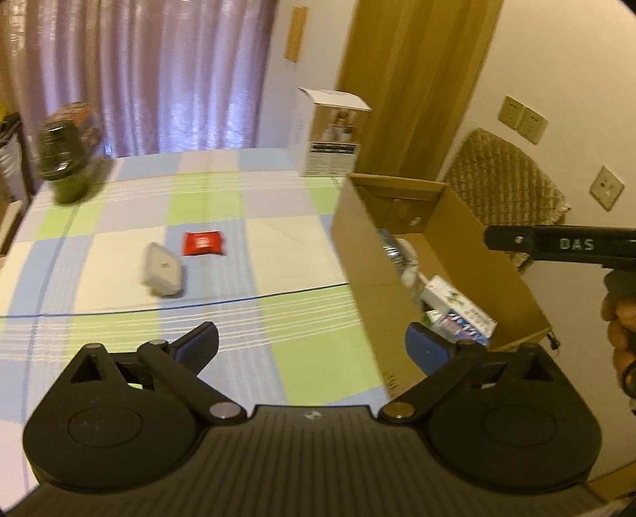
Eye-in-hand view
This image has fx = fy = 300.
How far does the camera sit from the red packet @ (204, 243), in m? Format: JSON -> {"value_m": 0.454}
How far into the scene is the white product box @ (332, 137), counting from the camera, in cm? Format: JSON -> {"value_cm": 61.8}
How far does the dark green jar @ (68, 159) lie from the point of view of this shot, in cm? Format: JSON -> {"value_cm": 40.0}
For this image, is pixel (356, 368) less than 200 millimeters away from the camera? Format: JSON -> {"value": false}
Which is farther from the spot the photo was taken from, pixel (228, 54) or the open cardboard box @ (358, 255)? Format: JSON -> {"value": "pixel (228, 54)"}
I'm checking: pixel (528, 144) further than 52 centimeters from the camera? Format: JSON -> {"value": true}
